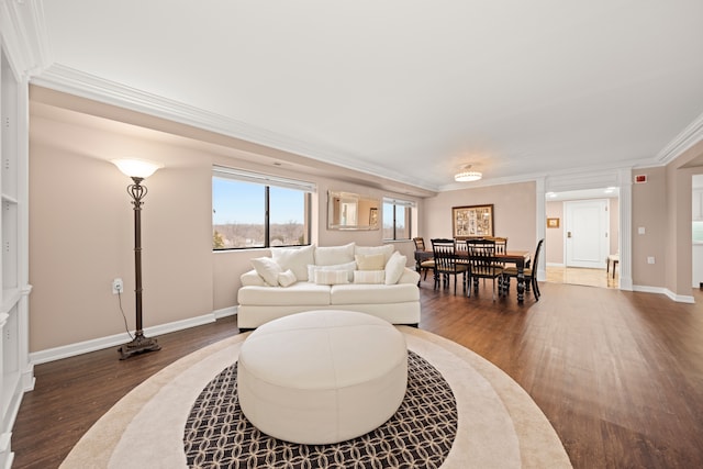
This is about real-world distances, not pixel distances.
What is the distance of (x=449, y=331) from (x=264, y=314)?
2094 mm

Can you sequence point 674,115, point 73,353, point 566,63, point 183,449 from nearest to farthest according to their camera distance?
point 183,449 → point 566,63 → point 73,353 → point 674,115

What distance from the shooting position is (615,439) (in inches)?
56.9

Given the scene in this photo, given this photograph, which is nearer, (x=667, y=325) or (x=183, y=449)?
(x=183, y=449)

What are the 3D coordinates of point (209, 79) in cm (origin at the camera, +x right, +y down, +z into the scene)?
(-122, -132, 227)

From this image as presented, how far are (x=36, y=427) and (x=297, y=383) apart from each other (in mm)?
1612

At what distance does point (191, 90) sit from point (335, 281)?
8.20 feet

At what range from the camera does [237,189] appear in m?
3.93

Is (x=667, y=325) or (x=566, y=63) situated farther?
(x=667, y=325)

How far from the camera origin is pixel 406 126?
3.31 meters

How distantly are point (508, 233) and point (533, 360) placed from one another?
4.77 m

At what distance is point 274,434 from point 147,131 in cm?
293

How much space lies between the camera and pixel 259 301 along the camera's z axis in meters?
2.96

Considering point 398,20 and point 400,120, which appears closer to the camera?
point 398,20

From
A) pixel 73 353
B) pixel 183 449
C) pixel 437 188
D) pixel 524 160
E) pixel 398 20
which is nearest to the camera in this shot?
pixel 183 449

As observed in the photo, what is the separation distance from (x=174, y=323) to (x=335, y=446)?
8.38 ft

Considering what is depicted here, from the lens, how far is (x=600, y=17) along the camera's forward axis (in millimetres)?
1600

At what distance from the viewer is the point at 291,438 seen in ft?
4.57

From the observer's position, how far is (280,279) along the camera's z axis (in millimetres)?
3203

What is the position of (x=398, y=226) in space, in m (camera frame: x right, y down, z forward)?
(1.29, -0.21, 7.31)

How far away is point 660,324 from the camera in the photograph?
10.4 ft

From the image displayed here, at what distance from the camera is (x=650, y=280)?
15.8 ft

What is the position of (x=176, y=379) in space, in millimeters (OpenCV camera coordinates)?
(-1335, 1104, 2020)
